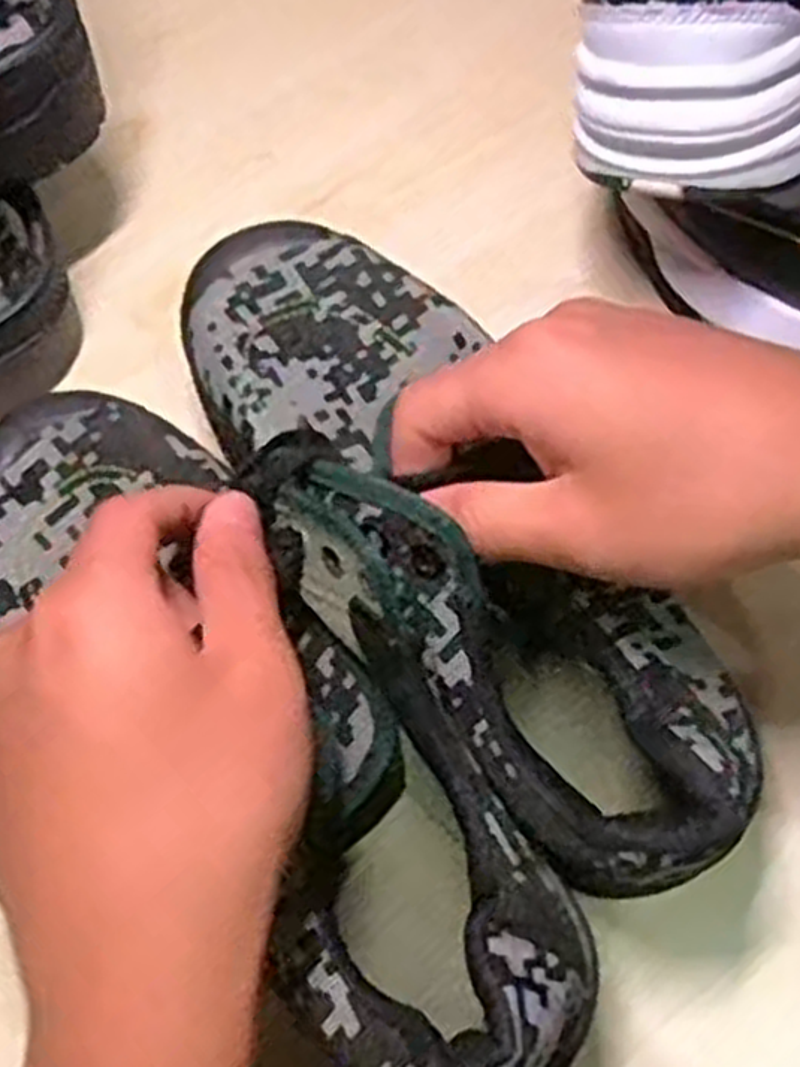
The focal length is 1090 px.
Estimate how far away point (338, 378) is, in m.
0.287
